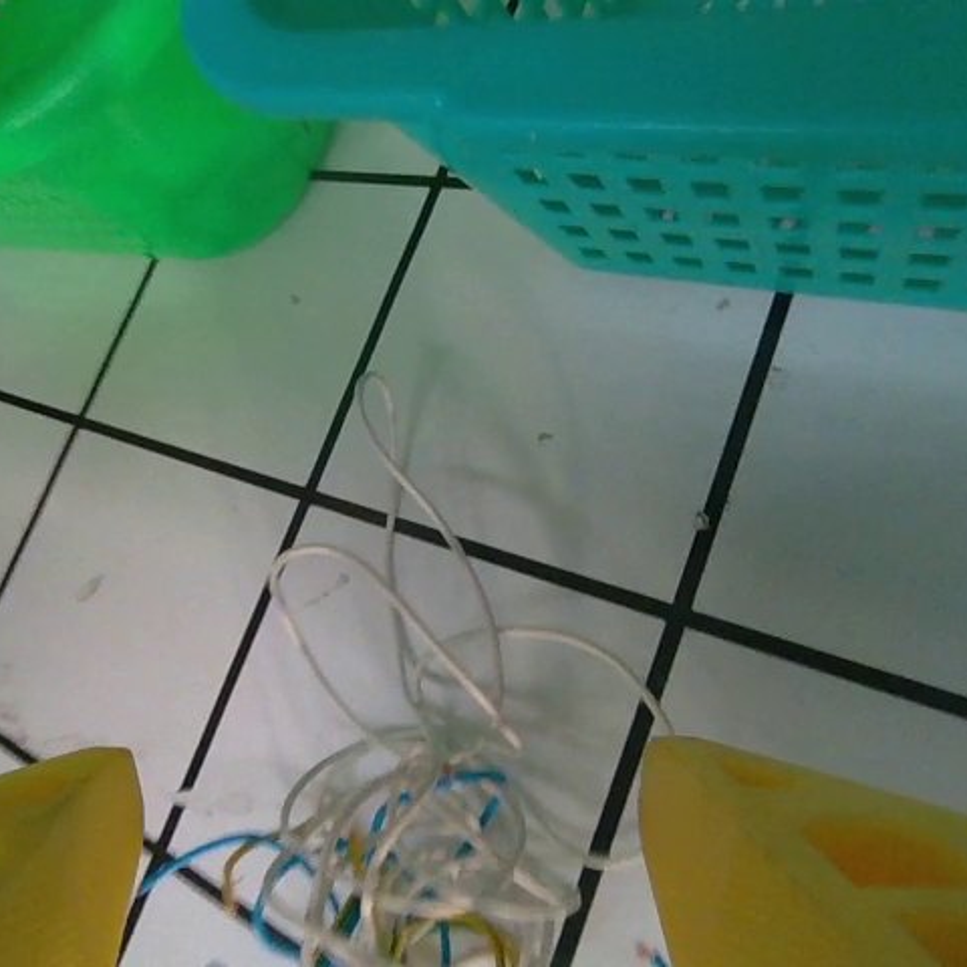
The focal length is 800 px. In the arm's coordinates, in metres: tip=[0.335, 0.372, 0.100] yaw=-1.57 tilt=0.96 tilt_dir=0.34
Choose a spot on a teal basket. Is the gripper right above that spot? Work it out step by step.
Teal basket: pixel (692, 103)
Going straight down, the gripper lands at: (566, 808)
Gap right in the image: about 0.047 m
Gap up in the image: about 0.065 m
Image right, in the arm's axes = (cos(yaw), sin(yaw)) = (cos(-1.57), sin(-1.57)) = (0.001, -1.000)
Image up, in the arm's axes = (-sin(yaw), cos(yaw)) = (1.000, 0.001)
Move = gap right * image right + gap up * image up = 0.047 * (0.001, -1.000) + 0.065 * (1.000, 0.001) = (0.065, -0.047) m
Target = tip + move = (0.335, 0.372) + (0.065, -0.047) = (0.400, 0.325) m
Distance to move = sqrt(0.065^2 + (-0.047)^2) = 0.080 m
Lined up (within 0.02 m)? 0.080 >= 0.02, so no
